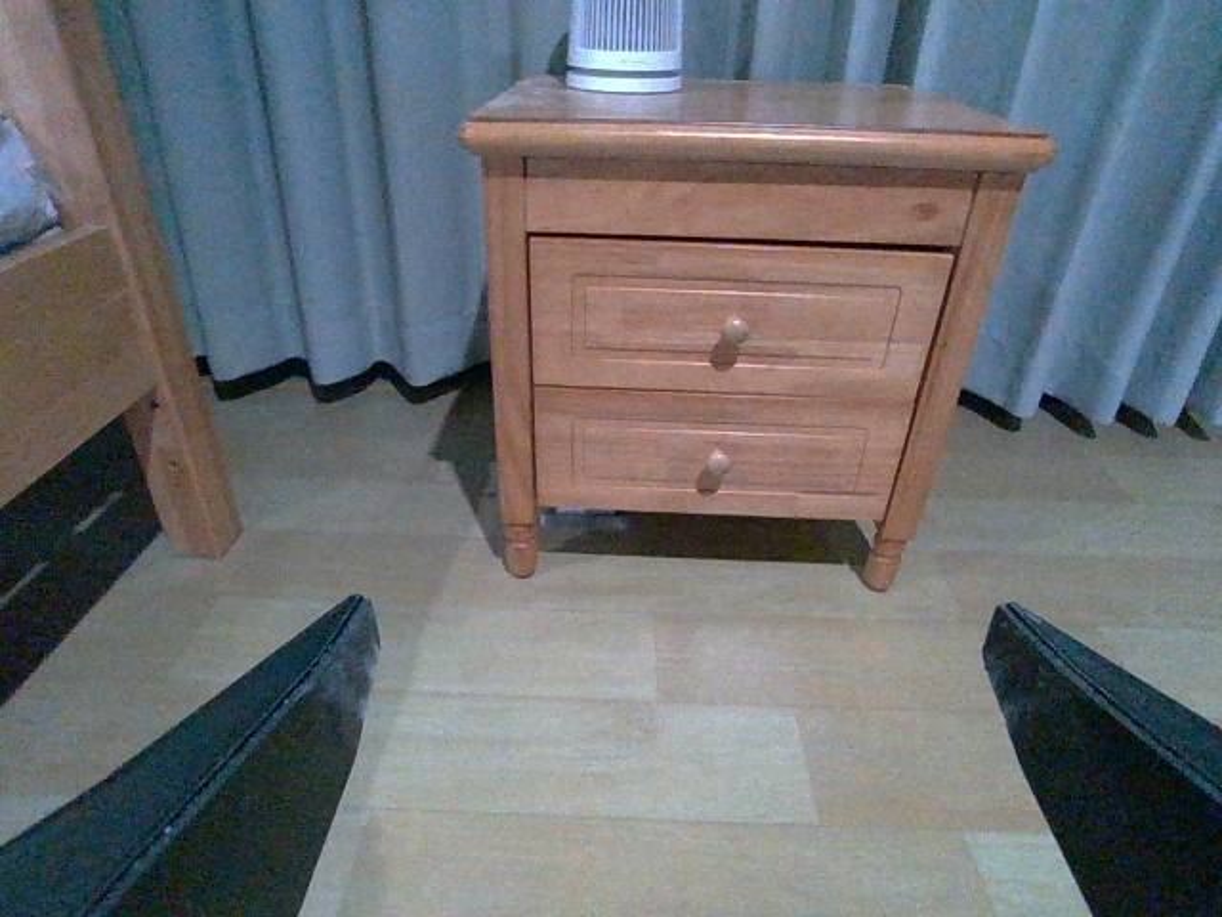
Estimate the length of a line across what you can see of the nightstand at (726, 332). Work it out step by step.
True span ≈ 42.2 cm
Edges: (491, 325), (972, 340)
Span in the image = √((972 − 491)² + (340 − 325)²) = 481 px
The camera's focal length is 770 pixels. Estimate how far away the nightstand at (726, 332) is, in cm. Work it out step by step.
Distance from the camera = focal length × true span / span in the image = 770 × 42.2 / 481 = 67.6 cm
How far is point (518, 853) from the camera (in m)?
0.590
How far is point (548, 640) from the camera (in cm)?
78.8
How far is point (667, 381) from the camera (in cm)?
70.3
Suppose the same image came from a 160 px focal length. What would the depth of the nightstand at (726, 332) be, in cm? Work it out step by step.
Distance from the camera = focal length × true span / span in the image = 160 × 42.2 / 481 = 14.0 cm
